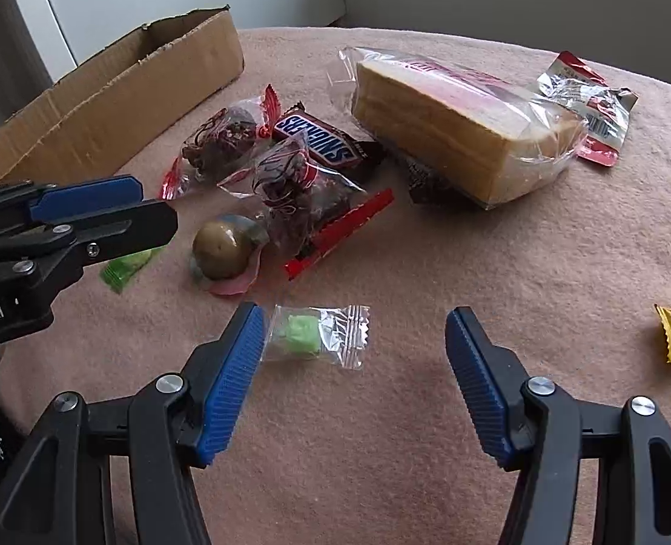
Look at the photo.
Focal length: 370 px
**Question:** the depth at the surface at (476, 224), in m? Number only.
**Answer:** 0.160

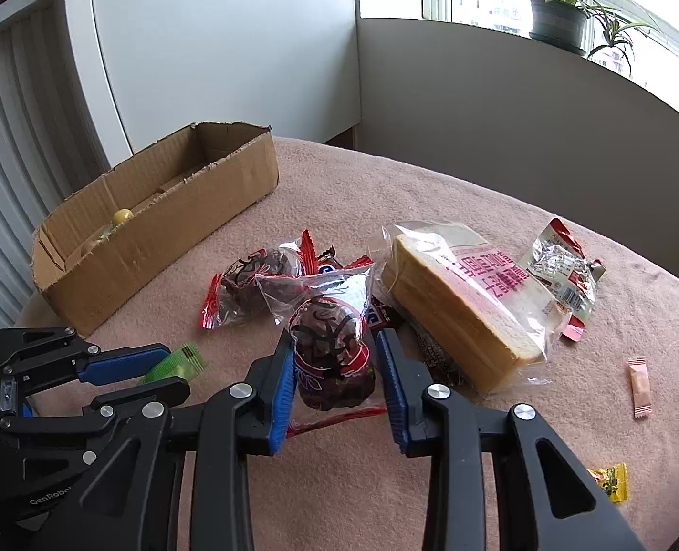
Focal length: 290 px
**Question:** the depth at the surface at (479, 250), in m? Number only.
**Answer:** 0.163

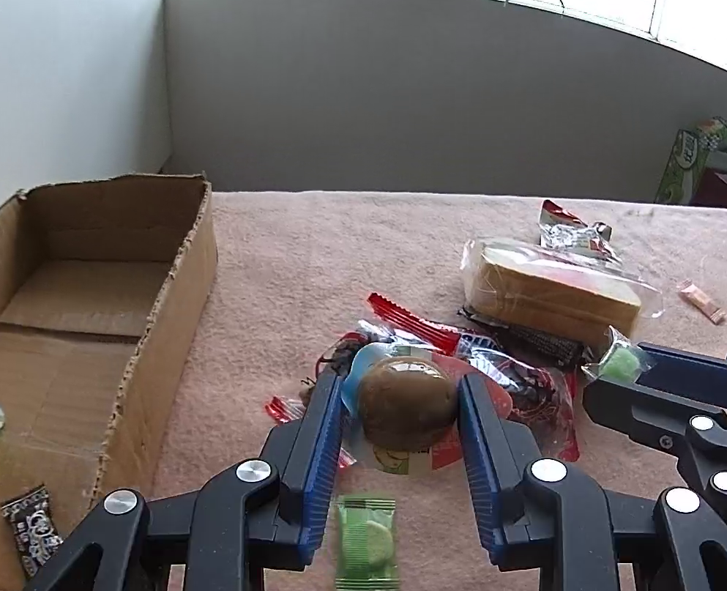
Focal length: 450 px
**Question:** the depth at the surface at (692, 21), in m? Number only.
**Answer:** 1.288

